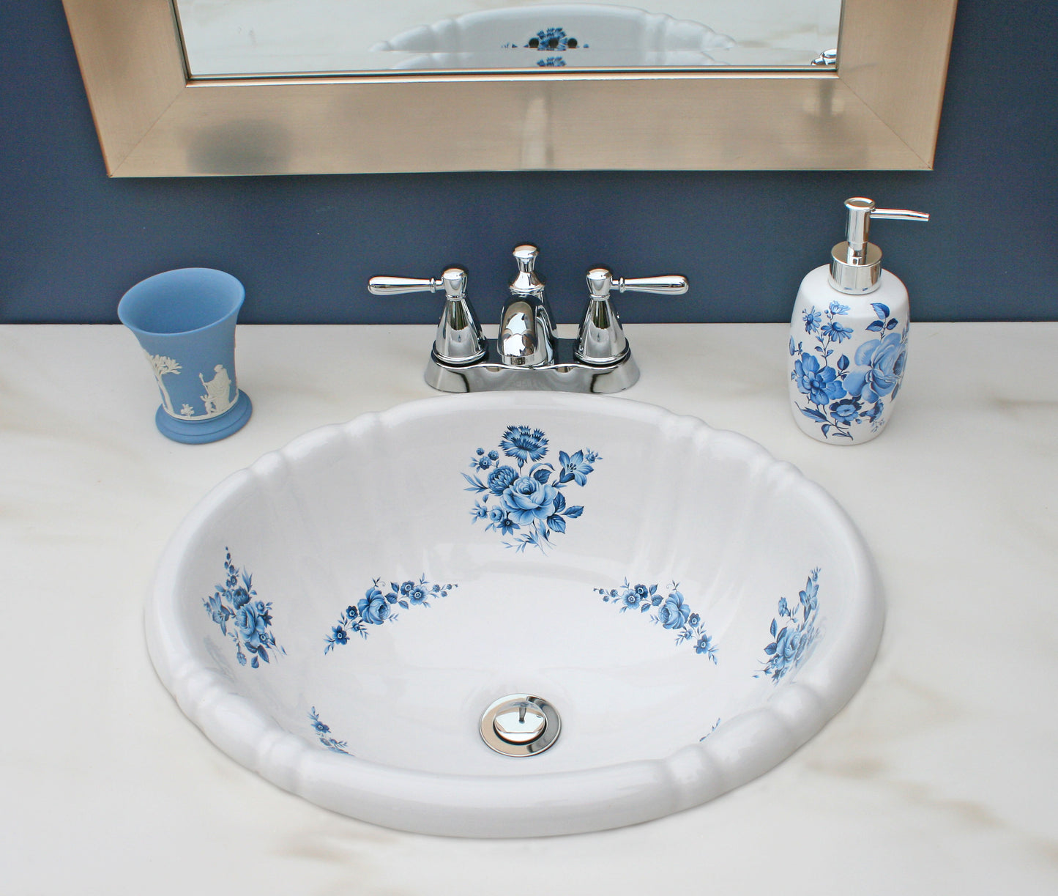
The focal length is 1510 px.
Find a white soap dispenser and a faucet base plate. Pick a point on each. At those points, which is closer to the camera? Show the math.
White soap dispenser: pixel (848, 337), depth ≈ 101.3 cm
Faucet base plate: pixel (534, 375), depth ≈ 111.5 cm
Comparison: 101.3 < 111.5
Closer: white soap dispenser
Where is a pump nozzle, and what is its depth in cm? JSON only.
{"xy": [859, 249], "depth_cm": 100.1}
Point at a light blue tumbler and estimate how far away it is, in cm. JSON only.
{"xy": [190, 351], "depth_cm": 104.4}
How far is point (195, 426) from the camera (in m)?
1.096
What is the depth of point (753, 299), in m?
1.192
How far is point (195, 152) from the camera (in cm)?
112.3
